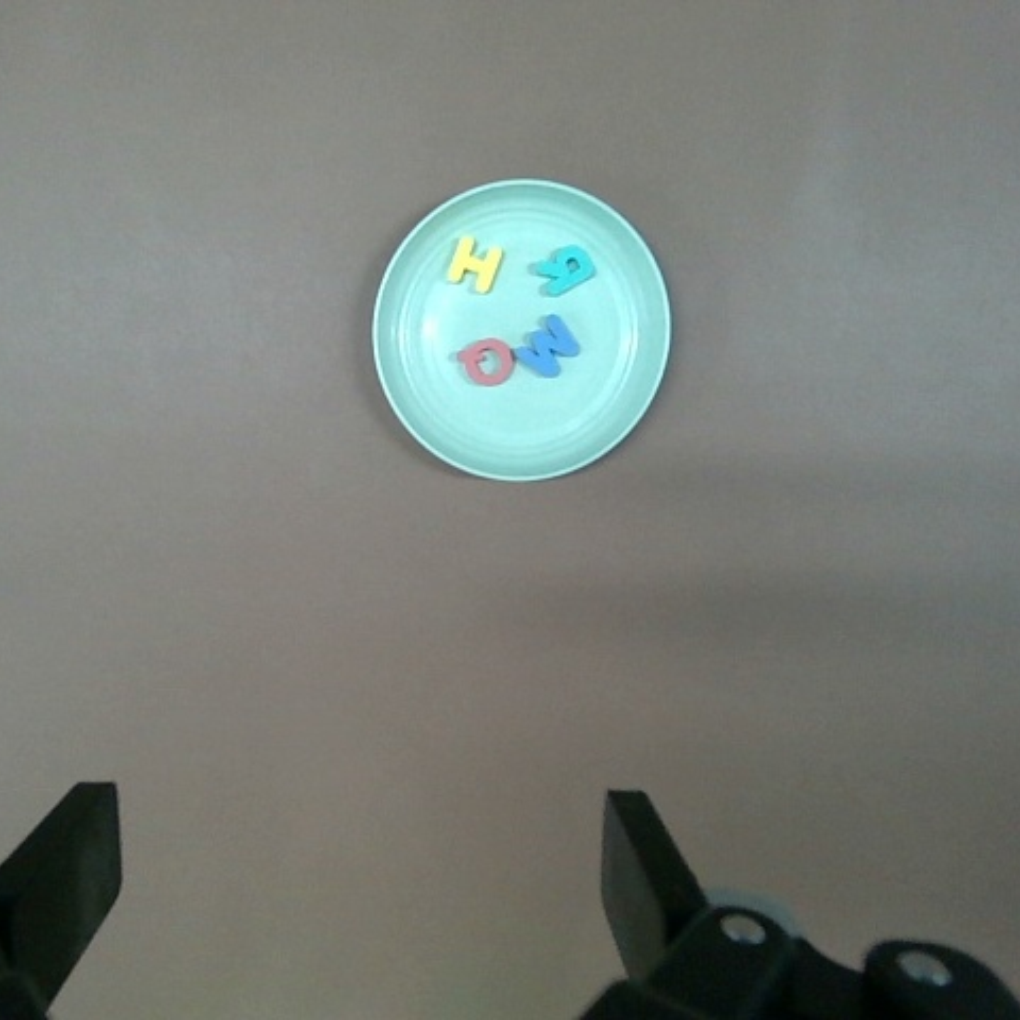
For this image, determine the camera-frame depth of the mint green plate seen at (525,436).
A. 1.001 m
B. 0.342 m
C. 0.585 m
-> C
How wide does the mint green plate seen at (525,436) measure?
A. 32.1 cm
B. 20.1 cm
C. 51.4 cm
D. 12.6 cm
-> B
